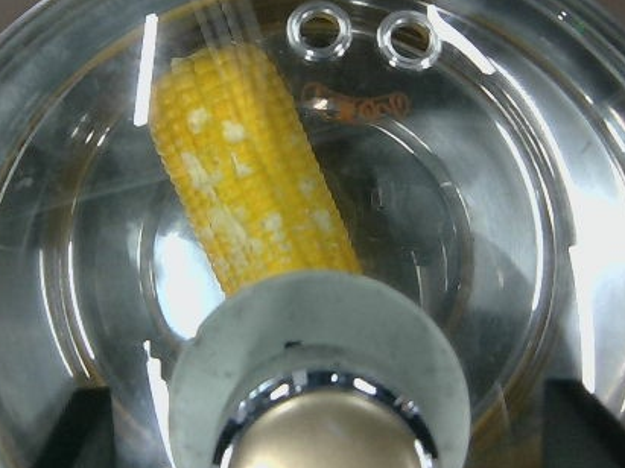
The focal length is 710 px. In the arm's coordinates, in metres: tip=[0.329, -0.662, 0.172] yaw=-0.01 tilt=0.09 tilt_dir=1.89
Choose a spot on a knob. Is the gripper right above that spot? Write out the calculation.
Knob: pixel (314, 389)
Going straight down, the gripper lands at: (322, 398)
Error right in the picture ≈ -0.003 m
Error up in the picture ≈ 0.012 m
Picture right, in the arm's axes = (cos(yaw), sin(yaw)) = (cos(-0.01), sin(-0.01)) = (1.000, -0.010)
Picture up, in the arm's axes = (-sin(yaw), cos(yaw)) = (0.010, 1.000)
Move = error right × picture right + error up × picture up = -0.003 × (1.000, -0.010) + 0.012 × (0.010, 1.000) = (-0.003, 0.012) m
Goal = tip + move = (0.329, -0.662) + (-0.003, 0.012) = (0.326, -0.650) m
Distance to move = √((-0.003)² + 0.012²) = 0.012 m
Lined up (within 0.02 m)? 0.012 < 0.02, so yes
